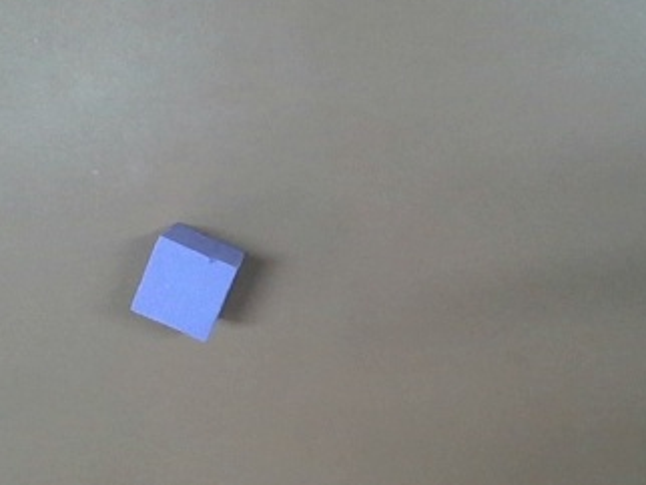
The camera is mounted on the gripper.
The z-distance from the camera to the spot at 87,119 is 58.1 cm.
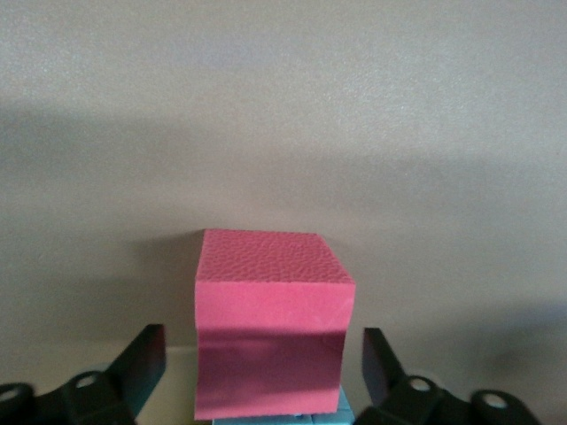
The z-distance from the camera to the spot at 459,352 is 22.0 cm.
